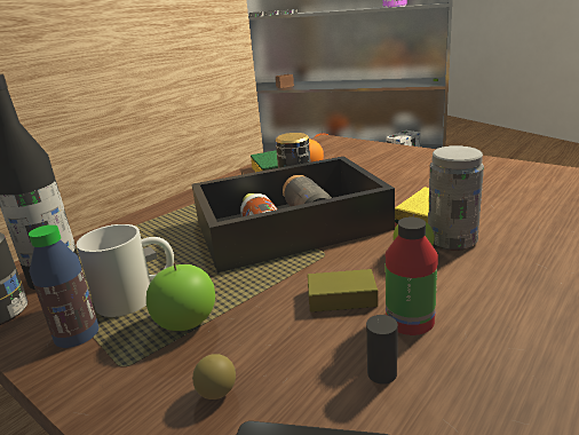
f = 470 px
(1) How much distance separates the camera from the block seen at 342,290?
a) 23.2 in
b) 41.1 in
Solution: a
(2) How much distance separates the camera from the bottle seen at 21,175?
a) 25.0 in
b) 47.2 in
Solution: a
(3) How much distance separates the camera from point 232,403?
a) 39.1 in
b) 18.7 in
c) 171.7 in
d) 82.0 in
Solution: b
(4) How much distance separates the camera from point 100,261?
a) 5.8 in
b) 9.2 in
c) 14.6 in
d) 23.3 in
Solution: d
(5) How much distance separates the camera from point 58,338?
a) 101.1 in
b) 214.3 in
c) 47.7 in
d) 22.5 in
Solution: d
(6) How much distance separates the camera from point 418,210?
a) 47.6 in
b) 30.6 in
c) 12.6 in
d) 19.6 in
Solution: b
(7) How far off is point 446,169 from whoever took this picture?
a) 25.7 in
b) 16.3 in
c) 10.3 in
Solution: a
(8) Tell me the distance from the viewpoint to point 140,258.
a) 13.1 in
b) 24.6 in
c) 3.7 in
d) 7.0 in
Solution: b
